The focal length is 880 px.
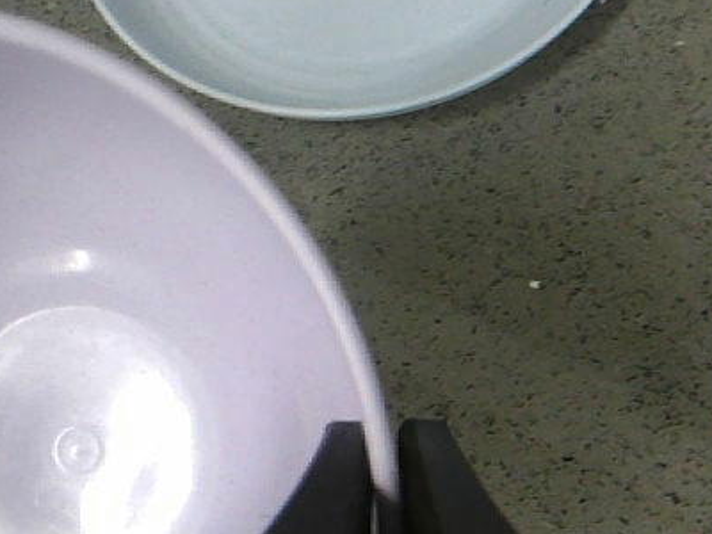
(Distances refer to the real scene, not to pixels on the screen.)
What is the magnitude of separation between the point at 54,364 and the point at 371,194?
167mm

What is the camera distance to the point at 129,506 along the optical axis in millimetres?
159

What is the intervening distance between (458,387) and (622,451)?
53 millimetres

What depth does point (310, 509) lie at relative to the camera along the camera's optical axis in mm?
91

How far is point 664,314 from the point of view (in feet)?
0.917

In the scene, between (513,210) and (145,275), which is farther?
(513,210)

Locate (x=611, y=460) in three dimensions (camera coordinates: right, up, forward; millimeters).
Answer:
(78, -59, 267)

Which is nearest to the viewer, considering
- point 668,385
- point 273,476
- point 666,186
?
point 273,476

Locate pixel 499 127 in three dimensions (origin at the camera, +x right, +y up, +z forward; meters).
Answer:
(0.051, 0.050, 0.313)

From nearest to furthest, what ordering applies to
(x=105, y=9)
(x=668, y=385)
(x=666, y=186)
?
1. (x=668, y=385)
2. (x=666, y=186)
3. (x=105, y=9)

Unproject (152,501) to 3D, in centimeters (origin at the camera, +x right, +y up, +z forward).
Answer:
(-3.6, -4.2, 15.9)

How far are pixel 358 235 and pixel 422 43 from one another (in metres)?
0.076

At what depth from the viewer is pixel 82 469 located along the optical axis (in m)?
0.160

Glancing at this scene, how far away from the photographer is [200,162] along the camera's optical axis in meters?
0.133

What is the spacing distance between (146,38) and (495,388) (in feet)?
0.569

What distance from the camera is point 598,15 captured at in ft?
1.058

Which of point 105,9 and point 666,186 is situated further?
point 105,9

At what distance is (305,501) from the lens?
0.093 metres

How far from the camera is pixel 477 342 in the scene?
0.286 meters

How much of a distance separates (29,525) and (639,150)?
0.227m

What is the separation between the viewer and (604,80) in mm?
313

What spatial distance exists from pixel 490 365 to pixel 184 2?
0.180m

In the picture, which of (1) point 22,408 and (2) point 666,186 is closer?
(1) point 22,408
